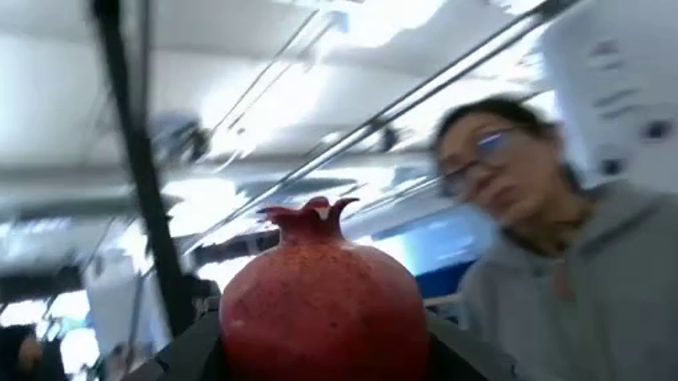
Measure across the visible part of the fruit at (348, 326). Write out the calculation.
Physical size ≈ 3.9 cm
Edges: (224, 346), (423, 315)
Size in pixels = √((423 - 224)² + (346 - 315)²) = 201 px
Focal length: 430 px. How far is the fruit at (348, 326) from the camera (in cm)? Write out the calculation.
Depth = focal length × physical size / size in pixels = 430 × 3.9 / 201 = 8.3 cm
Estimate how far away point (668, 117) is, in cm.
145.2
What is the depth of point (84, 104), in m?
3.035
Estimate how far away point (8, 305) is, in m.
3.958
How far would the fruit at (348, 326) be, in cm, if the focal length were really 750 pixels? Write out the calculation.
Depth = focal length × physical size / size in pixels = 750 × 3.9 / 201 = 14.6 cm
